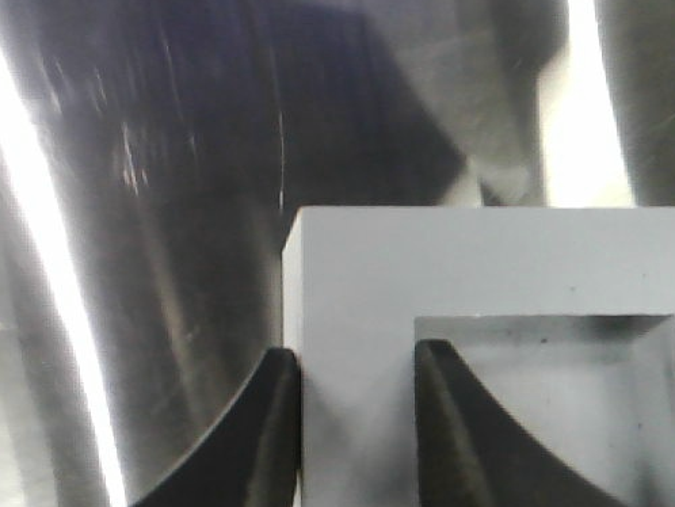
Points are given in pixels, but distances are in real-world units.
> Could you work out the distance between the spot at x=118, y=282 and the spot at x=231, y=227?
approx. 3.5cm
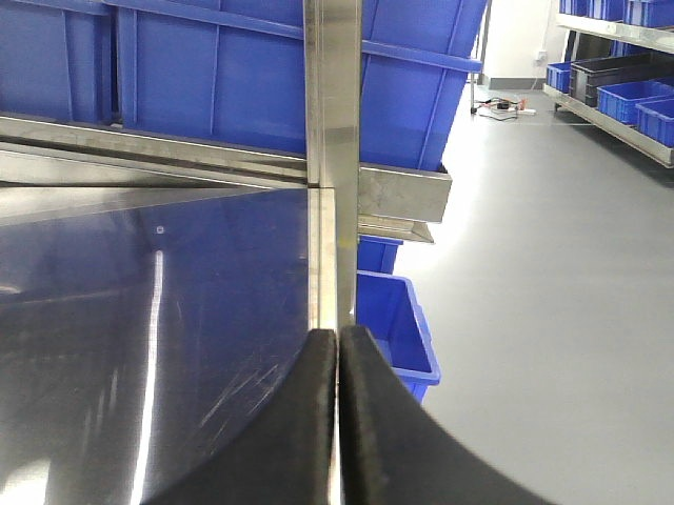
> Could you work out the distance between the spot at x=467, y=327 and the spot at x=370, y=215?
approx. 110.1cm
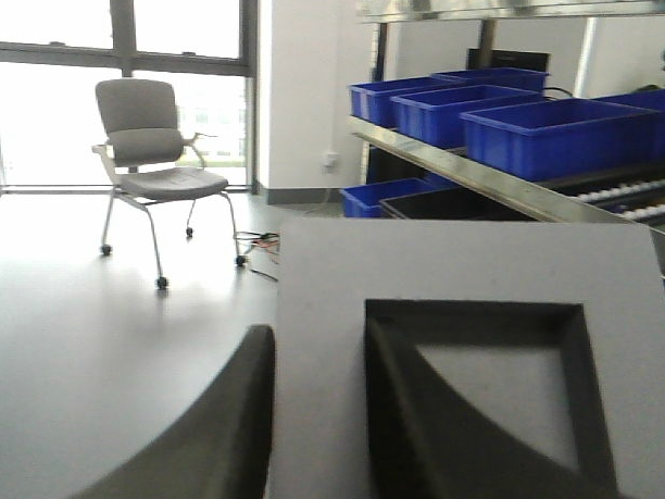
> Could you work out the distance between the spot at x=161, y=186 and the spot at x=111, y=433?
approx. 123.1cm
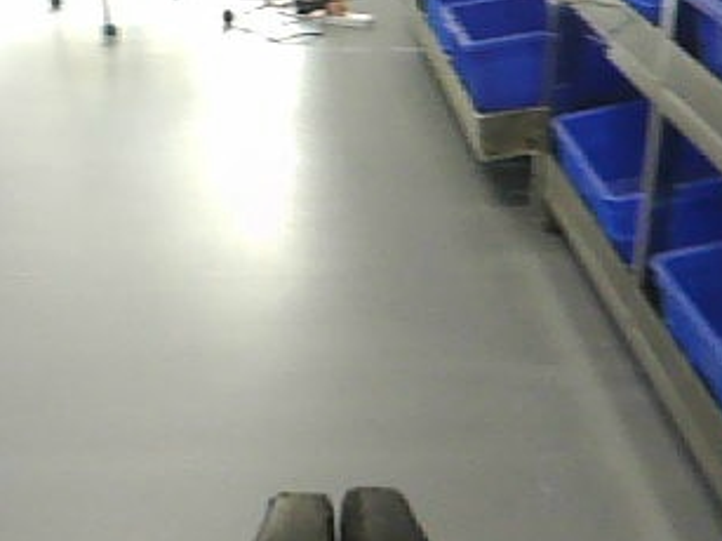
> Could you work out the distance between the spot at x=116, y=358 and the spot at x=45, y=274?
approx. 40.3cm
